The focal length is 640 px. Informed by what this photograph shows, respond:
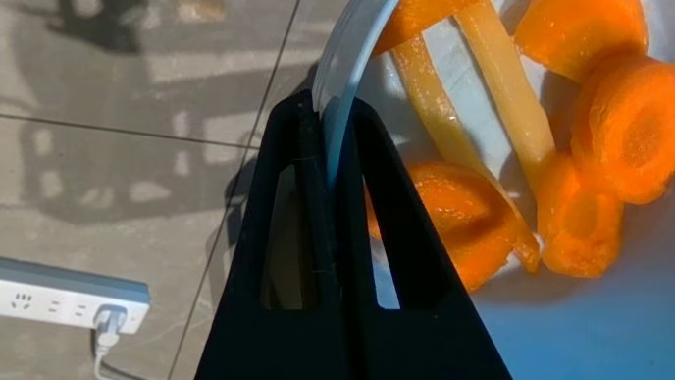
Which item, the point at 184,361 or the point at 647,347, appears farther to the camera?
the point at 184,361

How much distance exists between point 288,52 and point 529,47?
486mm

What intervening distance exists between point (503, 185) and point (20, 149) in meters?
0.552

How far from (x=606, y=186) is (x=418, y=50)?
0.055 metres

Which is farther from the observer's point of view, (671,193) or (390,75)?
(671,193)

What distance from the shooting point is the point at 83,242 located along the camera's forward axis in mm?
683

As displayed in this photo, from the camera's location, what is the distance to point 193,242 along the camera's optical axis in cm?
73.3

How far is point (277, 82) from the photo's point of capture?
63.4 centimetres

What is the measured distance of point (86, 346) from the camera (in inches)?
30.87

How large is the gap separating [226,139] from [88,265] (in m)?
0.221

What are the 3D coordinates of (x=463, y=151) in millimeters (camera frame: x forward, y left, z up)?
(151, -29, 9)

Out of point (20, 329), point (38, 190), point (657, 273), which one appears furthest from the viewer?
point (20, 329)

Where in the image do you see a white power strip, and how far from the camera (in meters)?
(51,291), 0.673 meters

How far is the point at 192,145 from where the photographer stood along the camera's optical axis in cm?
64.9

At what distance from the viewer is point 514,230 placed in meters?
0.156

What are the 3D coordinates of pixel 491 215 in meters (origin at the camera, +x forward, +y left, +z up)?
(0.152, -0.035, -0.006)

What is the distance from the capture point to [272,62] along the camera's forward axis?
2.026 ft

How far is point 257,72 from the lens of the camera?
618 millimetres
